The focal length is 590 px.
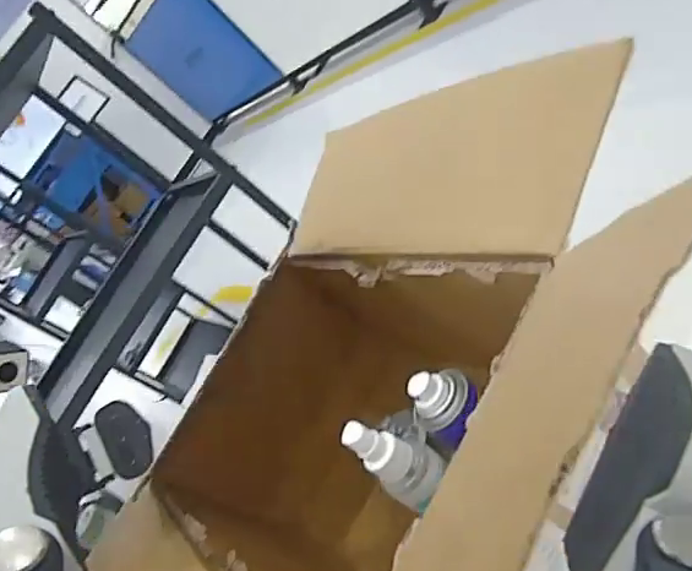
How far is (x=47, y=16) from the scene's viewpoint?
33.49 inches

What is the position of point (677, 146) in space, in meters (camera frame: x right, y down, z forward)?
(0.776, -0.313, 1.372)

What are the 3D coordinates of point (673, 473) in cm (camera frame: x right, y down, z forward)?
(4.3, 2.6, 7.4)

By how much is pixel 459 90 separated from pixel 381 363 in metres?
0.26

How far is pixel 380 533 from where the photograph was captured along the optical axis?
474 mm

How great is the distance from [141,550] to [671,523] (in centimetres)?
42.7

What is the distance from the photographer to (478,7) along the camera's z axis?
9.117 feet

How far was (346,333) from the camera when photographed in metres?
0.55

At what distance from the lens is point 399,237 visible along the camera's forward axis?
39.7cm

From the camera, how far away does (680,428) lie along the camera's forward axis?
0.260ft

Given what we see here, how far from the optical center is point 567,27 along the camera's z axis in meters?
2.08

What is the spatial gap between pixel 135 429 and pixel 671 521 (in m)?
0.42

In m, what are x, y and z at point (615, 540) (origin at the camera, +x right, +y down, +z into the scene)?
(0.036, 0.035, 0.076)

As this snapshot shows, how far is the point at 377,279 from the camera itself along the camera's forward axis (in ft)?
1.43

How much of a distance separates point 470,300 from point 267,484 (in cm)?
27.3

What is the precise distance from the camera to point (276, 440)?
20.63 inches
